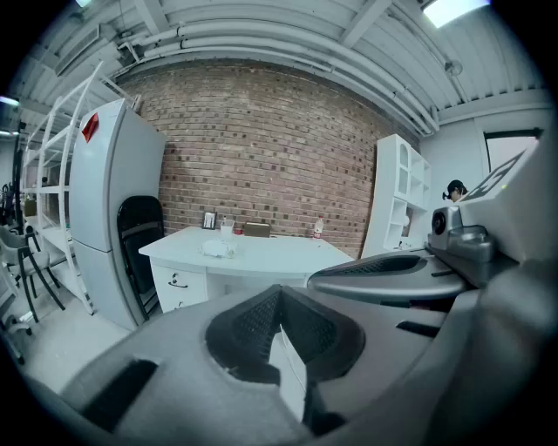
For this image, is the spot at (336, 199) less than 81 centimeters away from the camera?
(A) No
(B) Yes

(A) No

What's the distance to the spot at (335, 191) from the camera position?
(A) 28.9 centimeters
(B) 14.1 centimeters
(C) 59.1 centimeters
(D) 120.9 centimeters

(D) 120.9 centimeters

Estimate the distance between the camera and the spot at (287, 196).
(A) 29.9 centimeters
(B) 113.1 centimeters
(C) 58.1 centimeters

(B) 113.1 centimeters

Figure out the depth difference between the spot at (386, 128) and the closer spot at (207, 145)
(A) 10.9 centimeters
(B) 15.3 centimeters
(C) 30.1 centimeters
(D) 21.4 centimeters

(C) 30.1 centimeters

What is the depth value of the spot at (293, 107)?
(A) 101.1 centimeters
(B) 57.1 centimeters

(A) 101.1 centimeters

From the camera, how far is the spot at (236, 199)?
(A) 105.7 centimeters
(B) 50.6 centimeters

(A) 105.7 centimeters

